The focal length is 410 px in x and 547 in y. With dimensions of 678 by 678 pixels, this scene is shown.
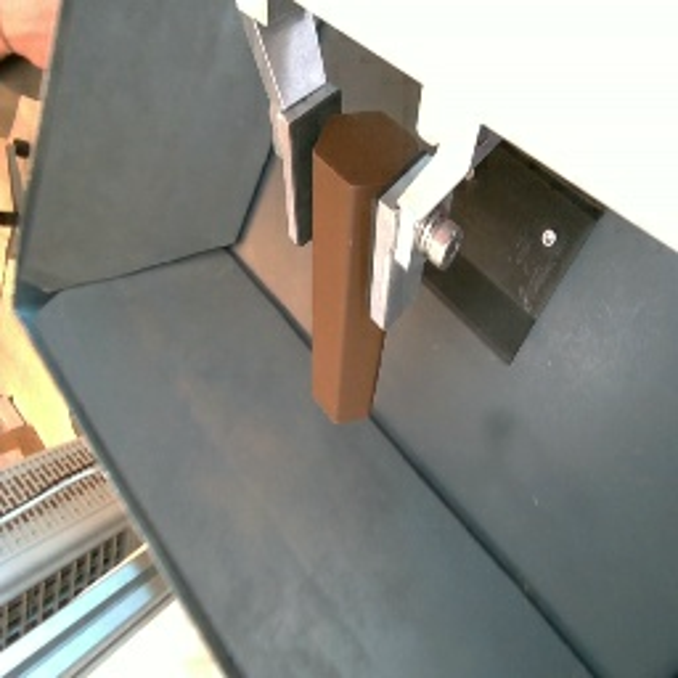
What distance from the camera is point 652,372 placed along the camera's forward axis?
0.999 feet

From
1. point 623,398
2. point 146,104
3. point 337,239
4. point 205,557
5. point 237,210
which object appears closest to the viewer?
point 337,239

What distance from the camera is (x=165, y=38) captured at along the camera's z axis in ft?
1.27

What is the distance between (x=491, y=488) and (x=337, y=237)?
304mm

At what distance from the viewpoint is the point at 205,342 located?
0.44 metres

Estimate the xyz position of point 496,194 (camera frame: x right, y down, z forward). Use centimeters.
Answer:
(13.6, -8.9, 33.8)

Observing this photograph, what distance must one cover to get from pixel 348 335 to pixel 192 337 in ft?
1.08

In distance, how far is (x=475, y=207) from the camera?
347mm

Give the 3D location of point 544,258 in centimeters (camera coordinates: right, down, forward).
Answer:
(16.9, -4.8, 32.6)

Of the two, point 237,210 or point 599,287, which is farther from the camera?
point 237,210

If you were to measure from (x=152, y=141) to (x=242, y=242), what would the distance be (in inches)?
4.75

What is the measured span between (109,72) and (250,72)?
0.13 m

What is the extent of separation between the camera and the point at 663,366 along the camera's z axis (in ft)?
0.99

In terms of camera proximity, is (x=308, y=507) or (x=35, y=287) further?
(x=35, y=287)

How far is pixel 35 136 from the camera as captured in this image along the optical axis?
41.0 cm

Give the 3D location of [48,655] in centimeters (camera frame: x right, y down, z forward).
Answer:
(-23.6, 19.9, 34.2)

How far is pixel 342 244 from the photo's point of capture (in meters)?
0.13

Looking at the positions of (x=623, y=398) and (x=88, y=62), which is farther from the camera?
(x=88, y=62)

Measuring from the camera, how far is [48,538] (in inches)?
44.34

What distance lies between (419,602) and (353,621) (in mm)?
58

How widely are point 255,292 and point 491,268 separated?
9.83 inches

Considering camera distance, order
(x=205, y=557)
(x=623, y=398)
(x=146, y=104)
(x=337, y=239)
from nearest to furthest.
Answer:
(x=337, y=239) → (x=623, y=398) → (x=205, y=557) → (x=146, y=104)

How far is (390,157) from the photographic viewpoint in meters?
0.13
